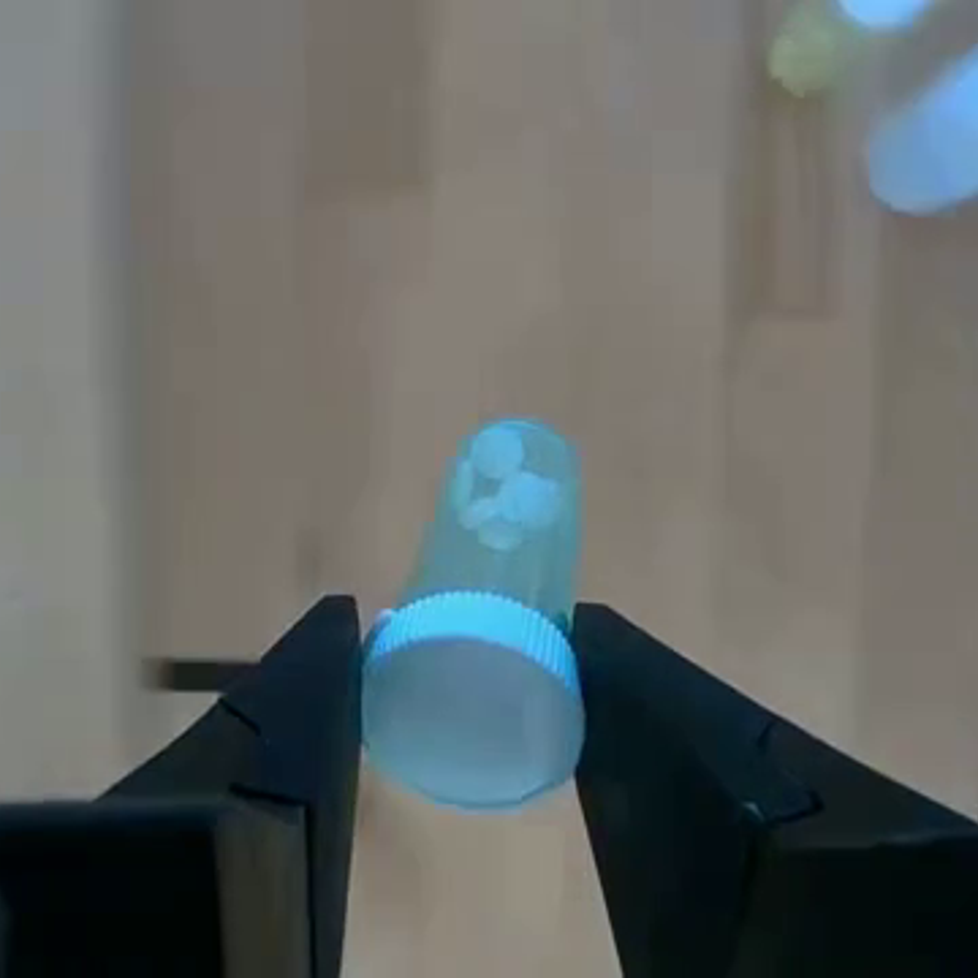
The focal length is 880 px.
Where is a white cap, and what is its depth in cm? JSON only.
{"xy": [474, 707], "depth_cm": 9.3}
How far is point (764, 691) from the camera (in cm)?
29.9
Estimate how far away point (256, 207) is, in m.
0.294
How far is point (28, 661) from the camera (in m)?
0.166
